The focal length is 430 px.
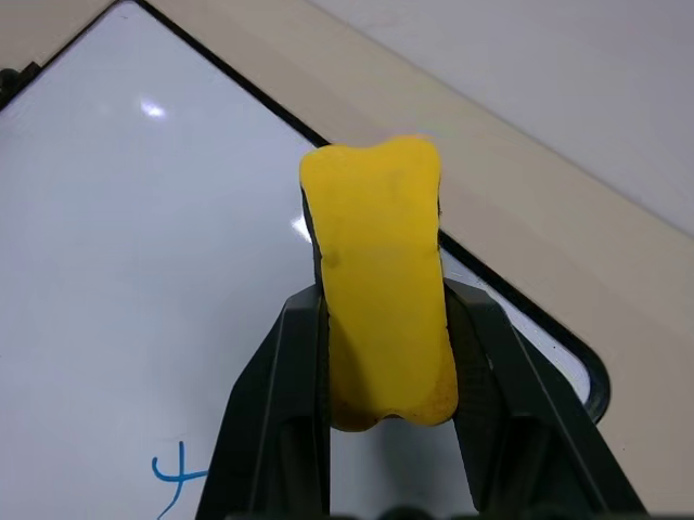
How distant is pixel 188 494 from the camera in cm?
14.0

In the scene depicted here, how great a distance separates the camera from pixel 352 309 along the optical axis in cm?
8.8

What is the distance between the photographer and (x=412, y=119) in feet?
0.630

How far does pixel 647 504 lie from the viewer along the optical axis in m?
0.120

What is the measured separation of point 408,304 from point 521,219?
99 millimetres

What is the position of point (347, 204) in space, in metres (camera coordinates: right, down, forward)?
(0.001, -0.013, 0.096)

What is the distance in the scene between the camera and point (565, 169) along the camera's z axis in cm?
17.2

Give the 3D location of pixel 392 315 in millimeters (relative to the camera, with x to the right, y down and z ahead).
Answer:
(10, 11, 87)

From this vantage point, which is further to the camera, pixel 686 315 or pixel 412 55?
pixel 412 55

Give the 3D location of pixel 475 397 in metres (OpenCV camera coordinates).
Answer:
(0.023, 0.024, 0.074)

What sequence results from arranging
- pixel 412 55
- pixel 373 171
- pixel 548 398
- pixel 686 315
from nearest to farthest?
pixel 548 398 → pixel 373 171 → pixel 686 315 → pixel 412 55

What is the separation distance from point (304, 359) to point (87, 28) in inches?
9.56

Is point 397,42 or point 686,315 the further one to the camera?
point 397,42

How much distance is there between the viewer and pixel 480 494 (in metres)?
0.073

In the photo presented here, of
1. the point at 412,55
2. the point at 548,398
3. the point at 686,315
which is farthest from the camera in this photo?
the point at 412,55

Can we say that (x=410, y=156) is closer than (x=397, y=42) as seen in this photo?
Yes

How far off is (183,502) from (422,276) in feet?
0.378

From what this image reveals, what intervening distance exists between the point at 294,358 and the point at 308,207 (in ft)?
0.129

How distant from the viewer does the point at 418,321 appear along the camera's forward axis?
0.282ft

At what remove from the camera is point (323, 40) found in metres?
0.214

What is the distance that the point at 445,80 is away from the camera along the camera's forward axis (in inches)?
7.83

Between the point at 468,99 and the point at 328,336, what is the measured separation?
15.3cm

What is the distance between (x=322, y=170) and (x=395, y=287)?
0.033 meters
